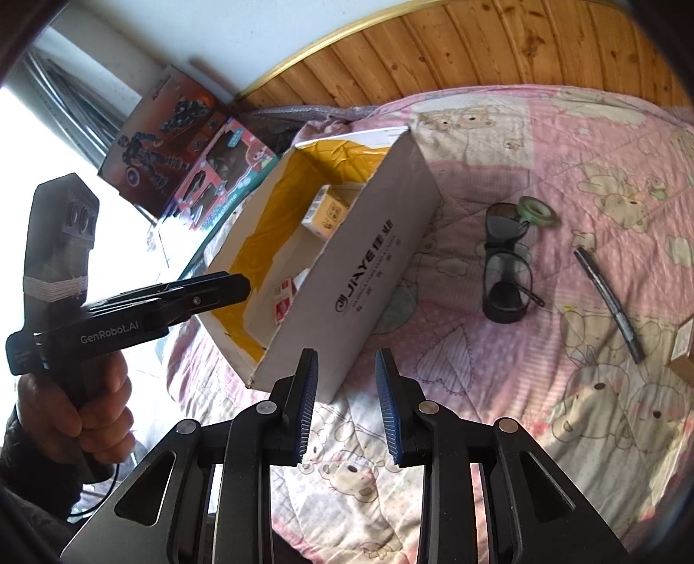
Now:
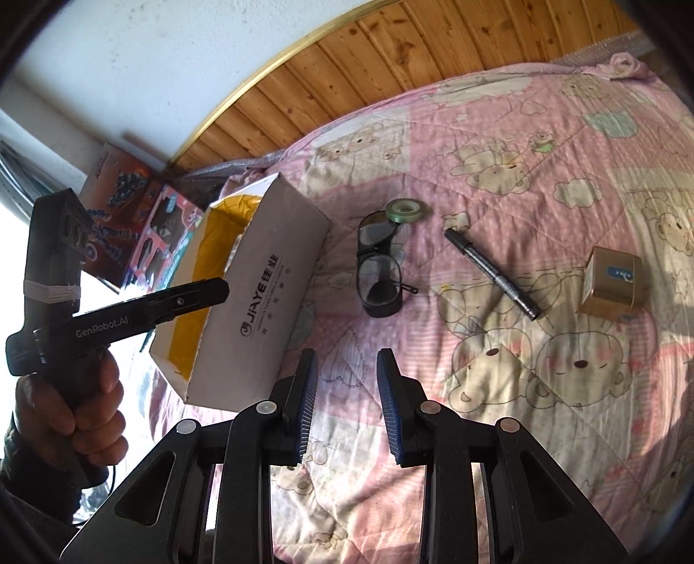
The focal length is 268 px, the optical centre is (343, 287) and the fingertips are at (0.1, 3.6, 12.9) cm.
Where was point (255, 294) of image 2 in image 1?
[361, 262]
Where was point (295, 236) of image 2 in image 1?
[412, 203]
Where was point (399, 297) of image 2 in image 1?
[526, 306]
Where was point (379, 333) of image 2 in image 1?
[496, 340]
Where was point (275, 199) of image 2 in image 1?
[401, 156]
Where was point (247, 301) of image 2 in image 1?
[351, 269]
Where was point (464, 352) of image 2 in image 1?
[576, 381]
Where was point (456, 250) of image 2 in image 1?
[583, 271]
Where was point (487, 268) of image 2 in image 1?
[612, 300]
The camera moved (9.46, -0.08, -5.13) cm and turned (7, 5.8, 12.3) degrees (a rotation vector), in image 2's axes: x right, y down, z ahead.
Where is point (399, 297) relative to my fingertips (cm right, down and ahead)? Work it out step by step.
Match in image 1: (526, 306)
Lens distortion: too large to triangulate
Estimated depth ≈ 27.8 cm
Right of the camera = (x - centre x) × depth / focal length = (399 - 343) × 27.8 / 268 = 5.8 cm
Down from the camera = (y - centre y) × depth / focal length = (297 - 287) × 27.8 / 268 = 1.0 cm
Offset = (right, down, depth) - fingertips = (5.8, 1.0, 27.8) - (0.1, 3.6, 12.9) = (5.7, -2.6, 14.9) cm
If I closed now, would that point be between the fingertips? no
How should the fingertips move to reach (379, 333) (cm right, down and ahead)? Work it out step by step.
Match in image 1: (496, 340)
Lens distortion: too large to triangulate
Estimated depth ≈ 28.2 cm
Right of the camera = (x - centre x) × depth / focal length = (379 - 343) × 28.2 / 268 = 3.8 cm
Down from the camera = (y - centre y) × depth / focal length = (333 - 287) × 28.2 / 268 = 4.8 cm
Offset = (right, down, depth) - fingertips = (3.8, 4.8, 28.2) - (0.1, 3.6, 12.9) = (3.7, 1.2, 15.3) cm
If I closed now, would that point be between the fingertips? no
